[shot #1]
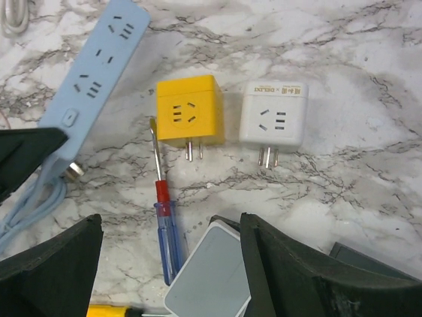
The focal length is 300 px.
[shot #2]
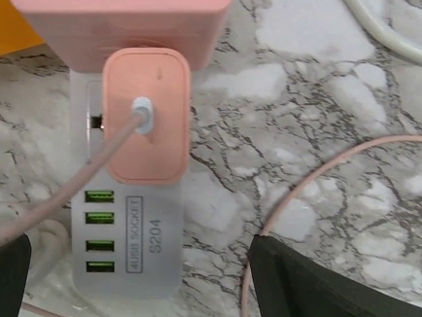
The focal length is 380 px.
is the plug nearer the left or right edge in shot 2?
left
